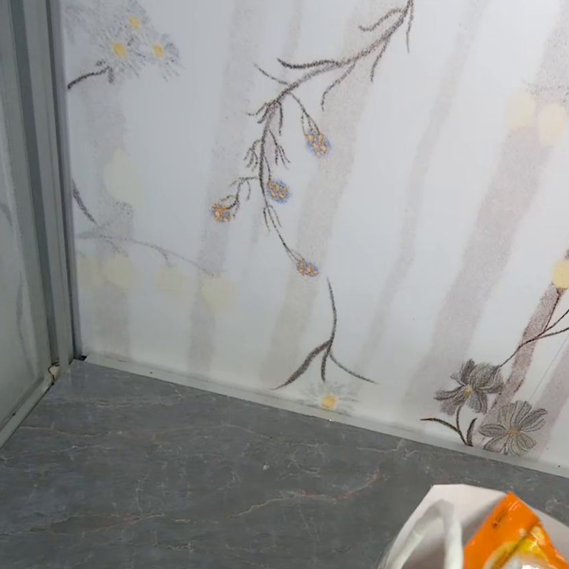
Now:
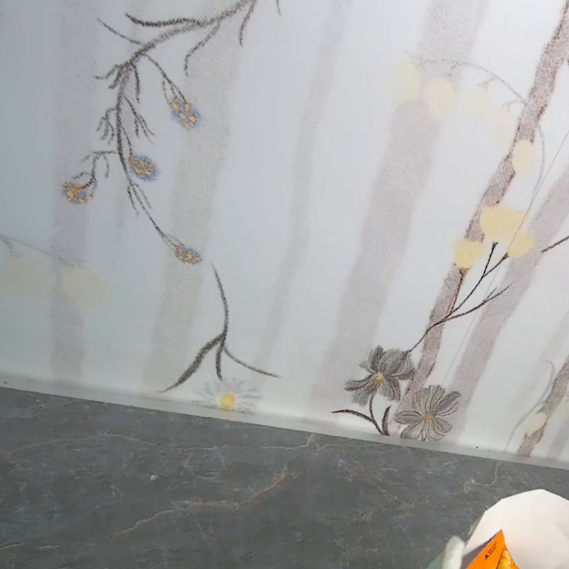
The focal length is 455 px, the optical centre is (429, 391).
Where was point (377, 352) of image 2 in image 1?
[469, 365]
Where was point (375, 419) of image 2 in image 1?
[461, 430]
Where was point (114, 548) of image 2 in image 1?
[232, 528]
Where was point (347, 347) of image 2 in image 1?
[440, 359]
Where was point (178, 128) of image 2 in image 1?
[311, 156]
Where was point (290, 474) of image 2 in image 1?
[381, 476]
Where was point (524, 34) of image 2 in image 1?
out of view
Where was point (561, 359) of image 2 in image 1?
out of view
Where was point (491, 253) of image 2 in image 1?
out of view
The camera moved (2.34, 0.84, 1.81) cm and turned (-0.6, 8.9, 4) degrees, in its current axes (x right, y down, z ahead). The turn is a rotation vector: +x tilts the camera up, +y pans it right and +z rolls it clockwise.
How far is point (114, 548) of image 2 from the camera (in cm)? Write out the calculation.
Same point in image 1: (232, 528)
Lens distortion: small, but non-square pixels can throw off triangulation
Depth: about 39.7 cm
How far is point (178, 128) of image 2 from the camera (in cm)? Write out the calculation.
Same point in image 1: (311, 156)
Lens distortion: small, but non-square pixels can throw off triangulation
Depth: about 41.3 cm
